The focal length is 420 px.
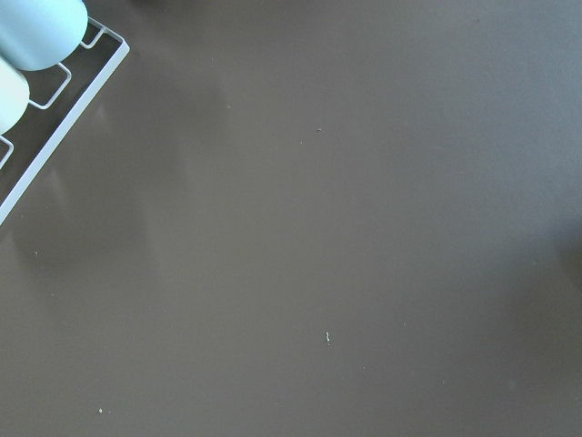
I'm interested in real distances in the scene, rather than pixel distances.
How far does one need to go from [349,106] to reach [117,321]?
295 mm

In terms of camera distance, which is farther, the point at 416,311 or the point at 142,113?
the point at 142,113

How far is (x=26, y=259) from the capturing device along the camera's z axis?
1.276 ft

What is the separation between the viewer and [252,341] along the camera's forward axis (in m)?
0.378

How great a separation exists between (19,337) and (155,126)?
229 millimetres

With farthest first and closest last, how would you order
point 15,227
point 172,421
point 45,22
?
1. point 15,227
2. point 172,421
3. point 45,22

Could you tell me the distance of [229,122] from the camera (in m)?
0.407

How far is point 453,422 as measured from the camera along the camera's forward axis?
36.8 centimetres

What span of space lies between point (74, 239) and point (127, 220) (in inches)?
2.05

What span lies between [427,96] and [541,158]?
0.402 ft

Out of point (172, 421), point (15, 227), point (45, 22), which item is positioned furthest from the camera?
point (15, 227)

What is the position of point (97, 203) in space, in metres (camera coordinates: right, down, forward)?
(-0.181, -0.016, 0.396)

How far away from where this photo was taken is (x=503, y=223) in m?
0.392

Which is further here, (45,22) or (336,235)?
(336,235)

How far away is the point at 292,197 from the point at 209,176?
81 millimetres

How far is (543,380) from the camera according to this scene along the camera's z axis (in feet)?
1.223

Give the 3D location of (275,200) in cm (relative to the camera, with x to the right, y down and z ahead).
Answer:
(-1.5, -1.8, 39.6)

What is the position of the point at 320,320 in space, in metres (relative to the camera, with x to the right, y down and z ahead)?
(0.027, 0.090, 0.381)

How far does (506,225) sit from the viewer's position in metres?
0.392

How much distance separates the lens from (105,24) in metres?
0.422

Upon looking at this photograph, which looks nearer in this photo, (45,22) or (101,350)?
(45,22)

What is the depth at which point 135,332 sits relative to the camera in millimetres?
380

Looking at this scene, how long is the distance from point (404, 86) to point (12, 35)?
329 millimetres
